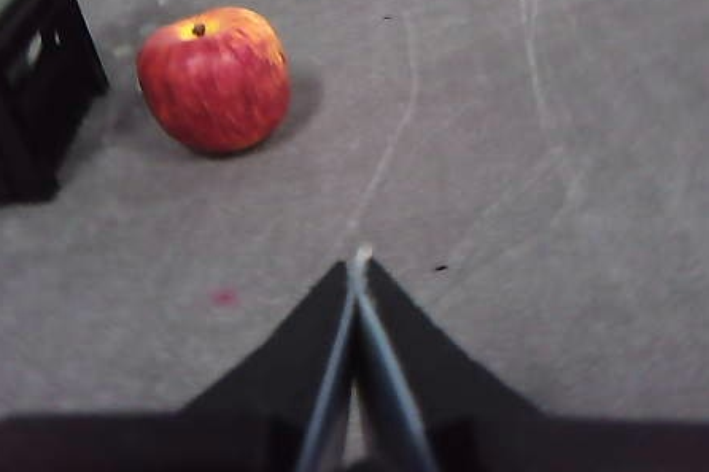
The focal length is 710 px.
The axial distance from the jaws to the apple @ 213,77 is 21 cm.
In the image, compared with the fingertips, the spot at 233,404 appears lower.
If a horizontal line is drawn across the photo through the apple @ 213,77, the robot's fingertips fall below it.
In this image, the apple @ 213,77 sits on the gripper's left.
